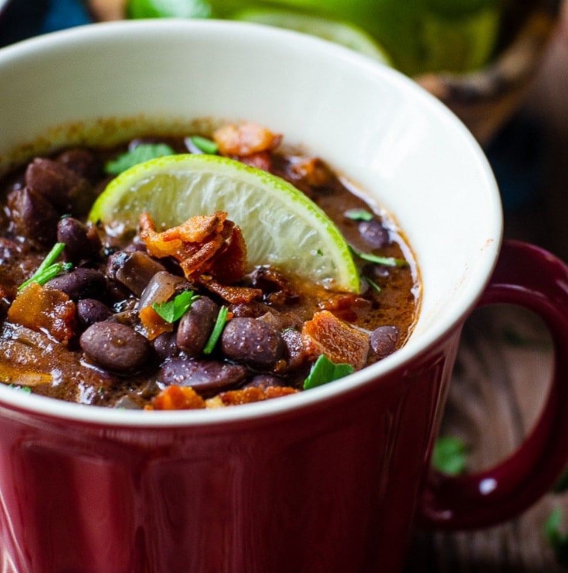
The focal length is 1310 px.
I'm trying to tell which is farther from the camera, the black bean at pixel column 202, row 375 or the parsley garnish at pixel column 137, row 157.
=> The parsley garnish is farther.
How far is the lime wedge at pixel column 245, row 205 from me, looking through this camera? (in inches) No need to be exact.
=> 9in from the camera.
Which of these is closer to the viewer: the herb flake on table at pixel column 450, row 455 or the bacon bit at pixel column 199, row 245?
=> The bacon bit.
